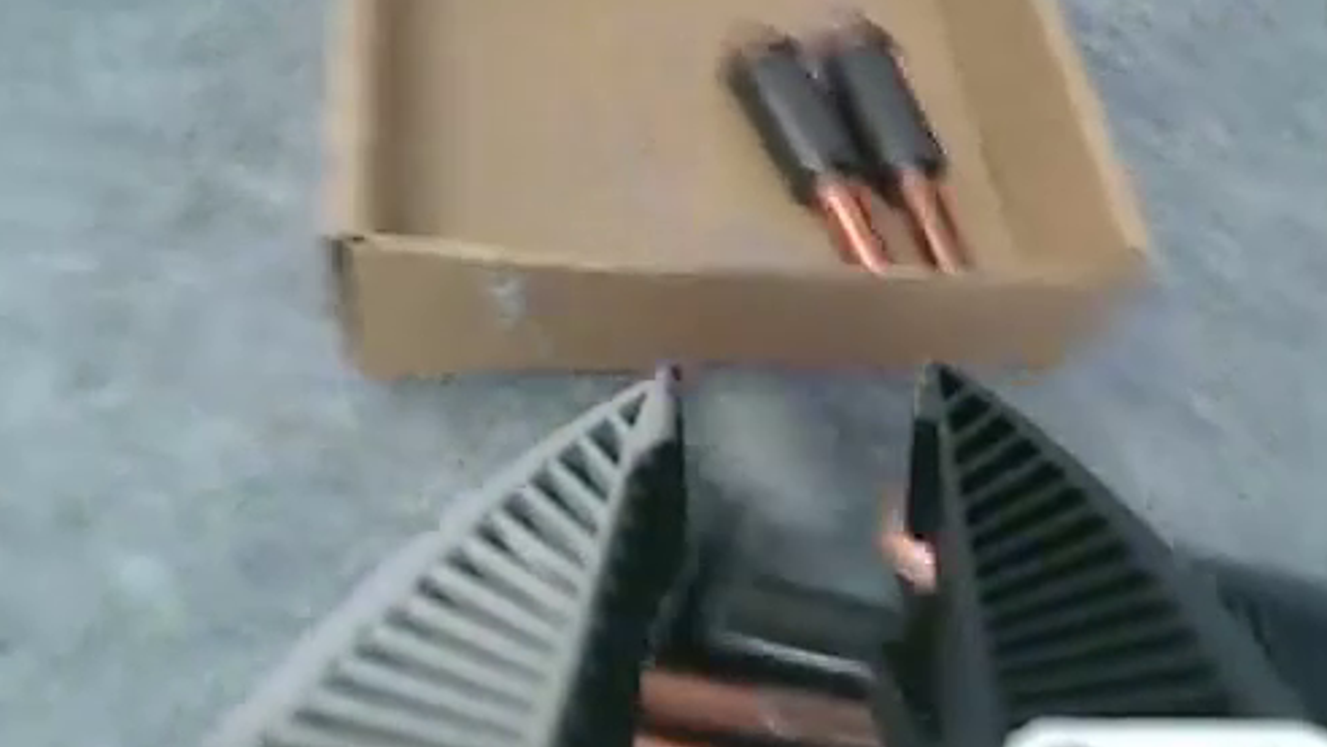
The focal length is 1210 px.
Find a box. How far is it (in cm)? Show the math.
Position in the image: (562, 200)
Edges: (335, 57), (1074, 57)
Size in pixels = 1074 − 335 = 739 px
True size ≈ 14.9 cm
Depth = focal length × true size ÷ size in pixels = 1210 × 14.9 ÷ 739 = 24.4 cm
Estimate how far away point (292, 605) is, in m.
0.196
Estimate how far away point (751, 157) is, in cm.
27.2
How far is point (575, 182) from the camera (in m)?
0.258
